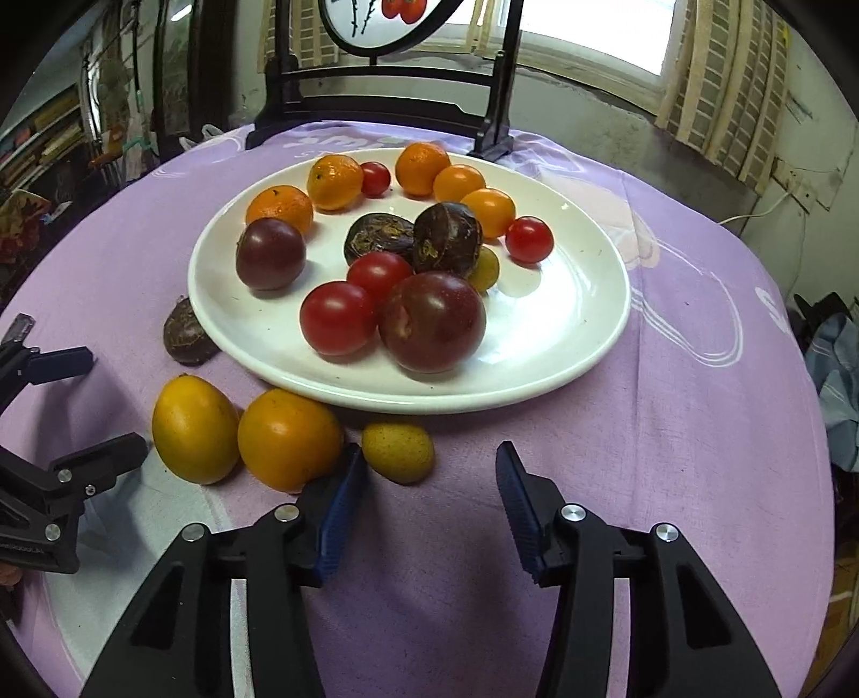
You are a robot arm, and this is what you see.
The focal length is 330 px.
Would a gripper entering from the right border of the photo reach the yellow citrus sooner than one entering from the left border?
No.
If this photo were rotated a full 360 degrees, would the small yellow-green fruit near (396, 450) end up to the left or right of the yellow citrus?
Right.
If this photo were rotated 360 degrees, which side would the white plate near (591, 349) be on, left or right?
Right.
